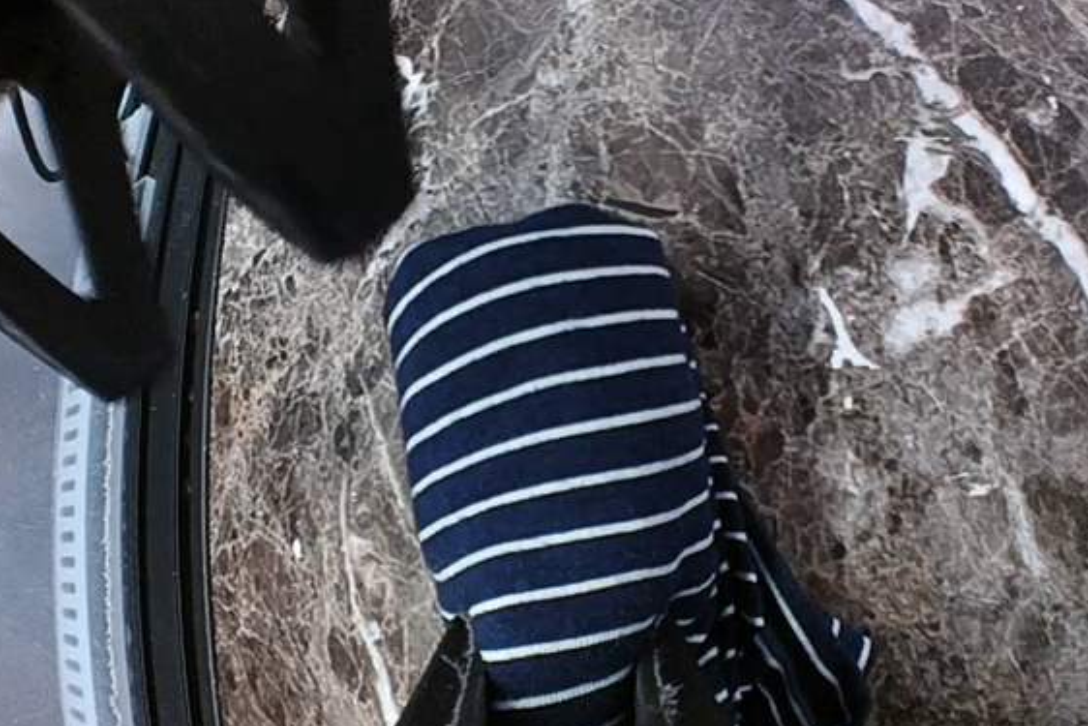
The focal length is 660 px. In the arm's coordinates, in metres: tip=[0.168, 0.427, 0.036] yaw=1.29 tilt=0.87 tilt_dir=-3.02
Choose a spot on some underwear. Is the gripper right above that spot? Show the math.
Underwear: at (537, 432)
Spot straight below the gripper: (559, 671)
Gap right in the image ≈ 0.008 m, after correcting for the viewing angle (in raw pixels, the point is left of the landing spot)
Gap up in the image ≈ 0.034 m
Image right, in the arm's axes = (cos(yaw), sin(yaw)) = (cos(1.29), sin(1.29)) = (0.277, 0.961)
Image up, in the arm's axes = (-sin(yaw), cos(yaw)) = (-0.961, 0.277)
Move = gap right · image right + gap up · image up = 0.008 · (0.277, 0.961) + 0.034 · (-0.961, 0.277) = (-0.030, 0.017) m
Target = tip + move = (0.168, 0.427) + (-0.030, 0.017) = (0.138, 0.444) m
Length of the move = √((-0.030)² + 0.017²) = 0.034 m
Lined up (within 0.02 m)? 0.034 ≥ 0.02, so no
